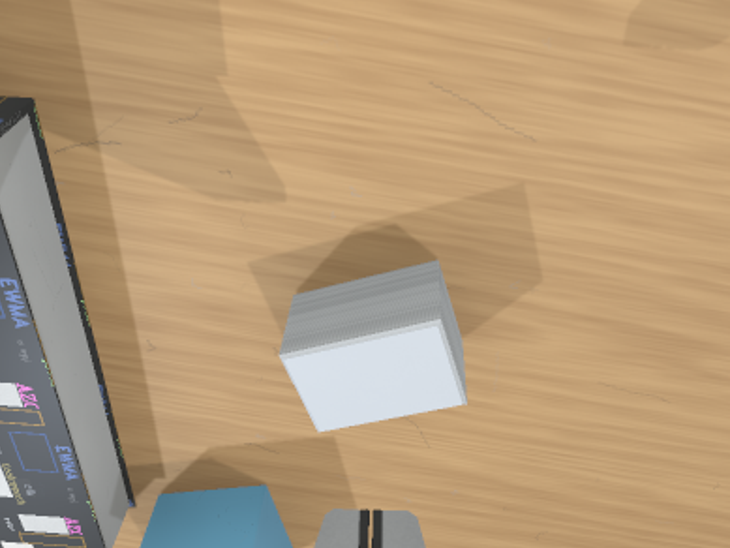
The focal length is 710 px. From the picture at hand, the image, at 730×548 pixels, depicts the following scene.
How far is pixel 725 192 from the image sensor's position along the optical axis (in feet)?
0.591

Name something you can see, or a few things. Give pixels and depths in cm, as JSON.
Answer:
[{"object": "block", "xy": [376, 348], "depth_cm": 17.6}]

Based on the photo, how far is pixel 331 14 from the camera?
0.164m

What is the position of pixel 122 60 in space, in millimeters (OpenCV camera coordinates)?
(-56, -48, 172)

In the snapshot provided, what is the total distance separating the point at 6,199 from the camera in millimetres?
169

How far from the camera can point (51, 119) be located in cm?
18.1

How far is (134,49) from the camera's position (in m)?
0.170

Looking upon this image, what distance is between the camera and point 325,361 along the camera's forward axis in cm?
17.9

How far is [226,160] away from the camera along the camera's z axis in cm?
18.4

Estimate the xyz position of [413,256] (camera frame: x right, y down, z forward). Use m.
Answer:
(0.013, -0.004, 0.195)

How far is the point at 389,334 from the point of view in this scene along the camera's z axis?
0.570 ft

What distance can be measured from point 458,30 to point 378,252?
0.194ft
